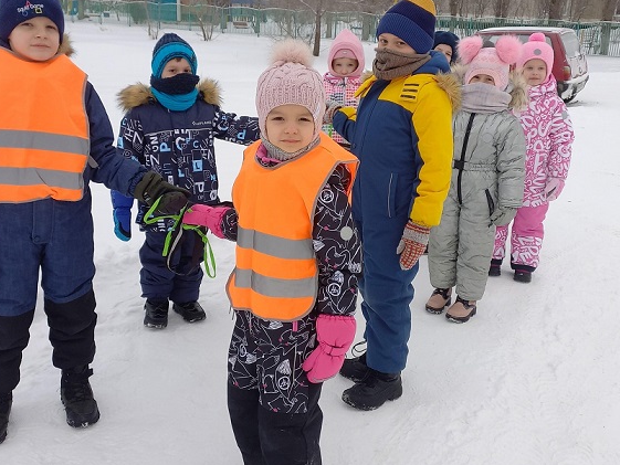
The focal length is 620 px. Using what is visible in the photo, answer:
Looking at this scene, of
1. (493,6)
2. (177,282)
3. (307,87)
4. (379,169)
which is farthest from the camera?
(493,6)

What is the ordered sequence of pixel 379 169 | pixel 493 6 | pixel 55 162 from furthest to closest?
pixel 493 6 > pixel 379 169 > pixel 55 162

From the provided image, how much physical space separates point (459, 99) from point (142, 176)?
151cm

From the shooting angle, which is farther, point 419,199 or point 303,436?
point 419,199

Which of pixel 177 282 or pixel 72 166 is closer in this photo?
pixel 72 166

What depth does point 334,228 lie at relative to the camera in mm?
2083

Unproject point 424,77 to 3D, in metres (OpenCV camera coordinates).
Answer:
(0.52, -0.71, 2.88)

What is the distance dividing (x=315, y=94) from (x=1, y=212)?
55.0 inches

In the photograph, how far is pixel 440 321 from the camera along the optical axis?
4.11 meters

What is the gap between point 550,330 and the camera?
157 inches

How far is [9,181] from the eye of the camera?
7.98 feet

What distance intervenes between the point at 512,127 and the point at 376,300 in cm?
156

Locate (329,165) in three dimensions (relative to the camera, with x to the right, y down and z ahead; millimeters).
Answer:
(66, -227, 2095)

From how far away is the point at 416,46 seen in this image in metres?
2.93

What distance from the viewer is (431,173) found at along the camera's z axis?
285cm

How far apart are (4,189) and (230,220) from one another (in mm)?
935

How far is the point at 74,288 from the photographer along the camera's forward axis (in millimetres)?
2715

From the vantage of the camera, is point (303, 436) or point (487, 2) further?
point (487, 2)

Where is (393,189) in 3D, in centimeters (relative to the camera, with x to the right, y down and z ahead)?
(40, -20, 297)

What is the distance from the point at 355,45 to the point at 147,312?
232 cm

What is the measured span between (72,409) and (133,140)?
1.51 m

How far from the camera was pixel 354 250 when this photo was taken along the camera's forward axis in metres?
2.12

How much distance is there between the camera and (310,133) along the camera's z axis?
210 centimetres
